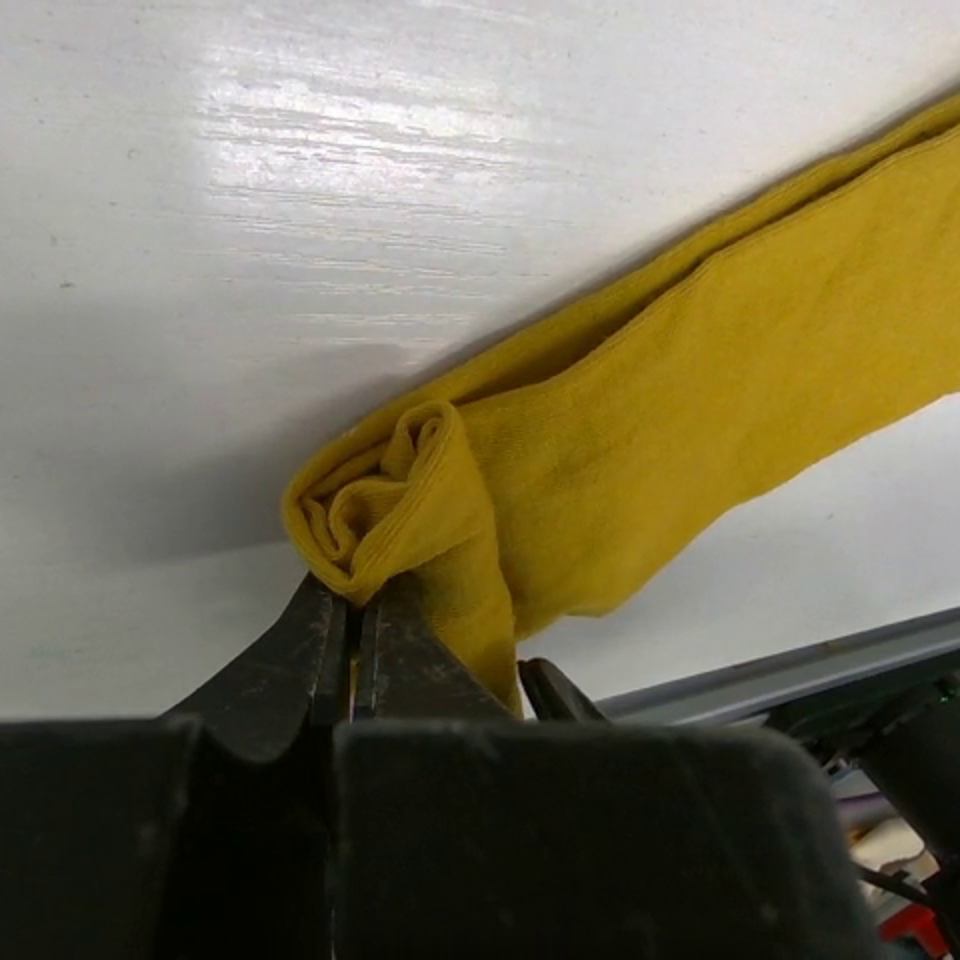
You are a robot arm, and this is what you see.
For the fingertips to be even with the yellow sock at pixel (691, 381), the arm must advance 4 cm.
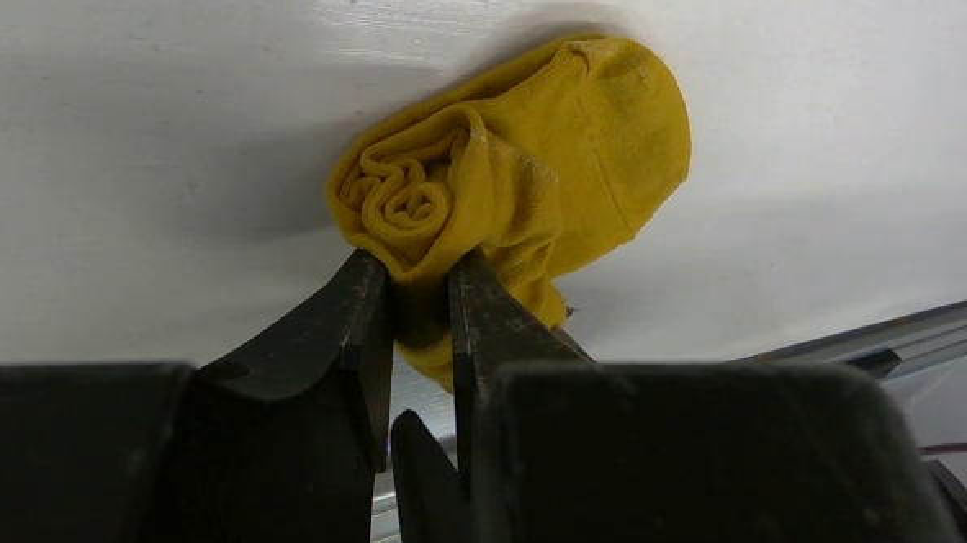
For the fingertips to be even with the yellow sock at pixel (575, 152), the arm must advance 2 cm.
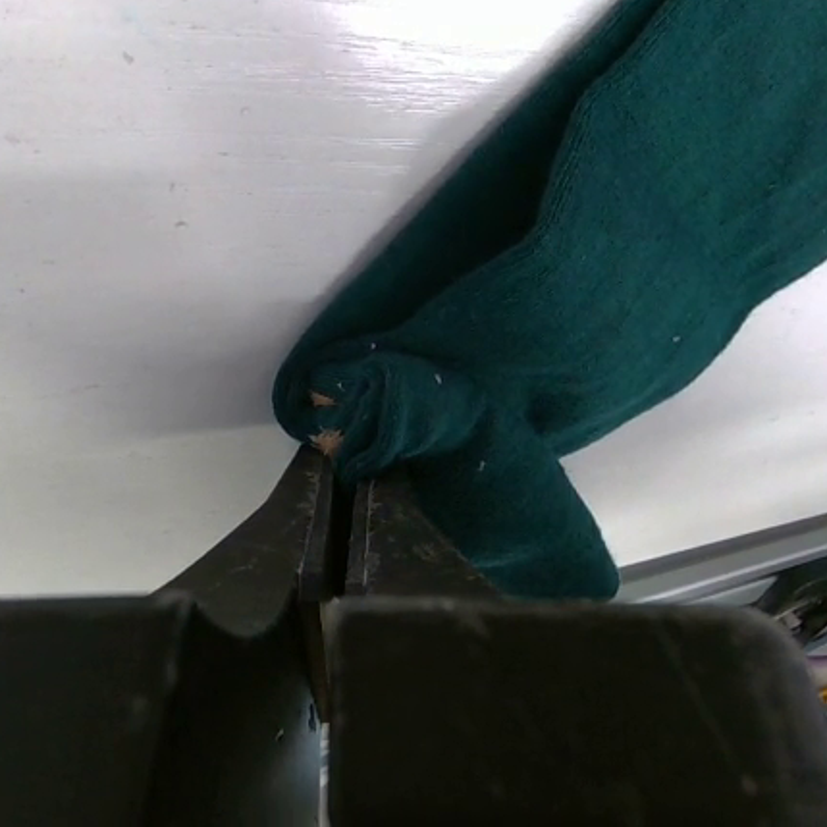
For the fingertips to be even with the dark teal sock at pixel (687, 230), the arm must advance 3 cm.
